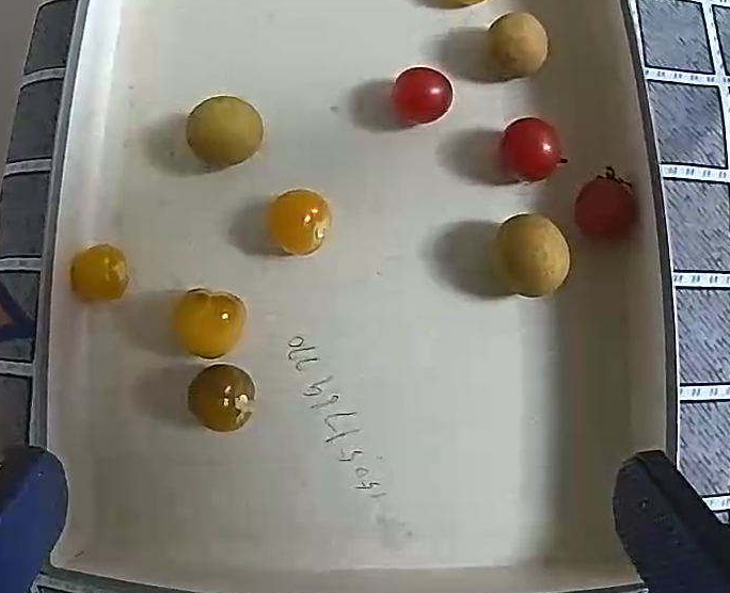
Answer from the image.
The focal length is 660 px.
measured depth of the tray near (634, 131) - 21.2 centimeters.
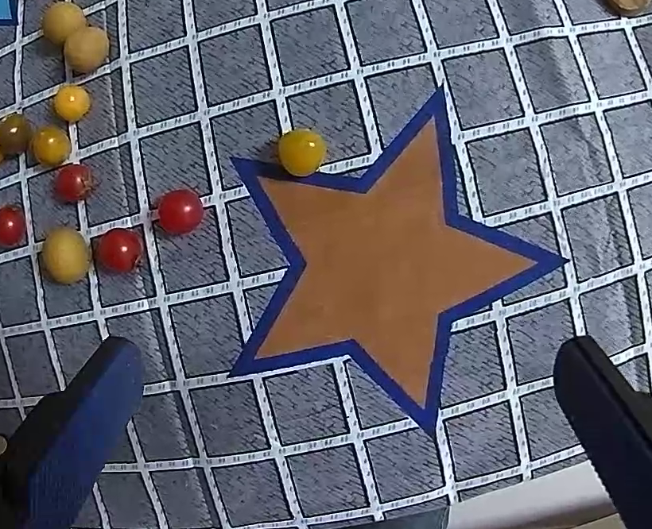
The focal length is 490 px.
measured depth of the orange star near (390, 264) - 25.0 centimeters.
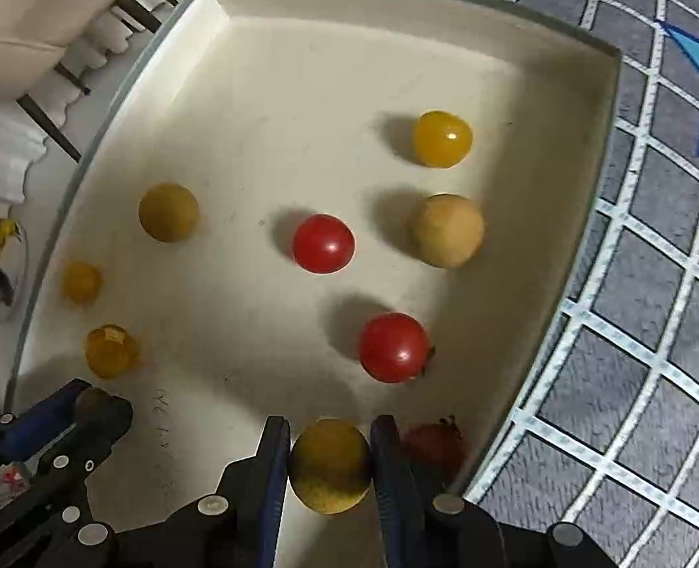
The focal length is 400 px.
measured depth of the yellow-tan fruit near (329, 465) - 9.8 centimeters.
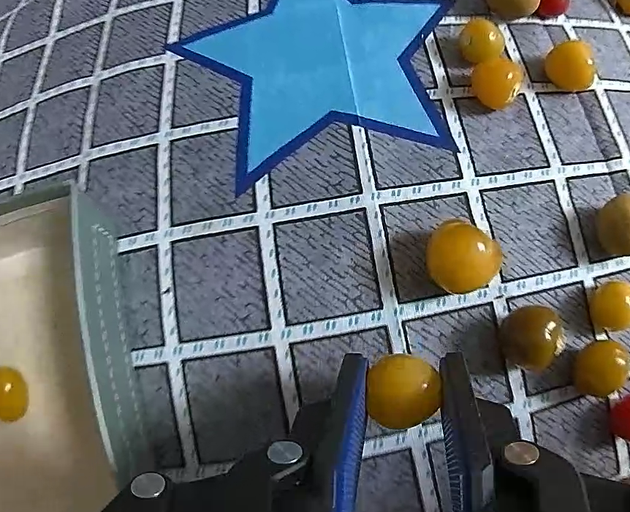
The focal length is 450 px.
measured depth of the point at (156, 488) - 7.2 centimeters.
